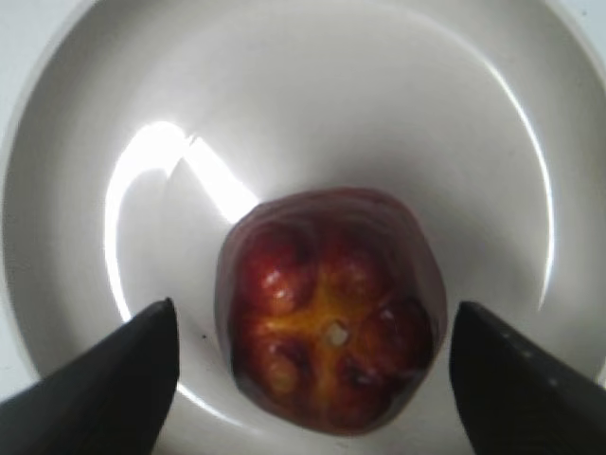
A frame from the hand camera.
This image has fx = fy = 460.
farther from camera: the spot at x=362, y=406 or the spot at x=538, y=437? Return JSON. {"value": "spot at x=362, y=406"}
What's the range from the camera to the plate near x=152, y=162? In centimeters, please. Round it. Return JSON. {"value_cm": 17}
What is the distance between the camera and the spot at x=380, y=373? In centimeters, please. Round it. Return JSON. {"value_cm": 11}
What's the camera depth reading for the spot at x=127, y=312? In centimeters, please. Round it. Return JSON. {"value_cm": 18}
What distance separates the spot at x=534, y=139 from the camera? In centimeters, please. Round it. Return JSON. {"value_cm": 18}
What is the distance between the camera and the spot at x=485, y=233? In centimeters, please. Round it. Return JSON. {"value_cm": 18}
How far away does the spot at x=561, y=139 sit from the point where this was shot? In centimeters, please. Round it. Return JSON. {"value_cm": 18}
